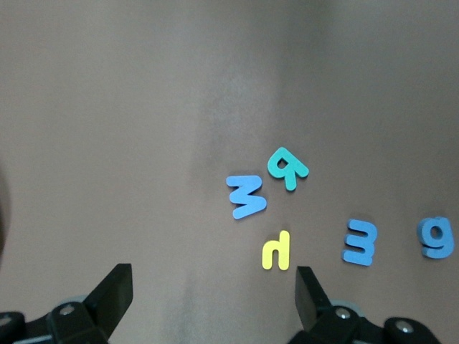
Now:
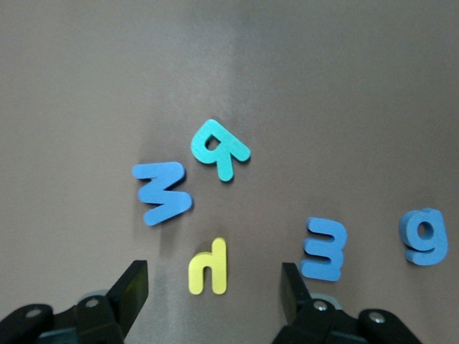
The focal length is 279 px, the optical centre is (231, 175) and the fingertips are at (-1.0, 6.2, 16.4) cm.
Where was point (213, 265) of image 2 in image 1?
[279, 249]
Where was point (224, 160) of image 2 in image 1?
[290, 176]
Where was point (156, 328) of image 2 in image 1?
[235, 293]
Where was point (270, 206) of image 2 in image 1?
[321, 210]
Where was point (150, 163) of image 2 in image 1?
[238, 176]
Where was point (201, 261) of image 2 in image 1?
[271, 246]
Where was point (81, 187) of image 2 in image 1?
[189, 190]
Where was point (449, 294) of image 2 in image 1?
[455, 281]
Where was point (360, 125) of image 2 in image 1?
[388, 155]
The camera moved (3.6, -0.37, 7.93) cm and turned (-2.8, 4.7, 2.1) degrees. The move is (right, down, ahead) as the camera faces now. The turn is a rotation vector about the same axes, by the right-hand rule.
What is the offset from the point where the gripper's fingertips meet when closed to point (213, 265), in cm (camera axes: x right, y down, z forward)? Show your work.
In image 1: (279, 249)
Lens distortion: small
Corrected for the turn = (279, 249) rotated by (2.8, -4.7, -2.1) degrees = (258, 233)
Shift in x = 258 - 213 = 45 px
Pixels from centre = 258 - 231 = 27 px
Depth = (focal length × move right - pixels from centre × move ahead) / shift = (279 × 3.6 - 27 × 7.93) / 45 = (1004.4 - 214.11) / 45 = 790.29 / 45 = 17.6 cm
Right of the camera = (x - centre x) × depth / focal length = (213 - 231) × 17.6 / 279 = -1.1 cm
Down from the camera = (y - centre y) × depth / focal length = (265 - 175) × 17.6 / 279 = 5.7 cm
Offset = (right, down, depth) - fingertips = (-1.1, 5.7, 17.6) - (-1.0, 6.2, 16.4) = (-0.1, -0.5, 1.2) cm
If I closed now, would that point be between the fingertips? maybe
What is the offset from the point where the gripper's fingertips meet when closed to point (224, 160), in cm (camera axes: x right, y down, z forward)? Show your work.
In image 1: (290, 176)
Lens distortion: small
Corrected for the turn = (290, 176) rotated by (2.8, -4.7, -2.1) degrees = (266, 161)
Shift in x = 266 - 224 = 42 px
Pixels from centre = 266 - 231 = 35 px
Depth = (focal length × move right - pixels from centre × move ahead) / shift = (279 × 3.6 - 35 × 7.93) / 42 = (1004.4 - 277.55) / 42 = 726.85 / 42 = 17.3 cm
Right of the camera = (x - centre x) × depth / focal length = (224 - 231) × 17.3 / 279 = -0.4 cm
Down from the camera = (y - centre y) × depth / focal length = (160 - 175) × 17.3 / 279 = -0.9 cm
Offset = (right, down, depth) - fingertips = (-0.4, -0.9, 17.3) - (-1.0, 6.2, 16.4) = (0.6, -7.1, 0.9) cm
If I closed now, would that point be between the fingertips? no
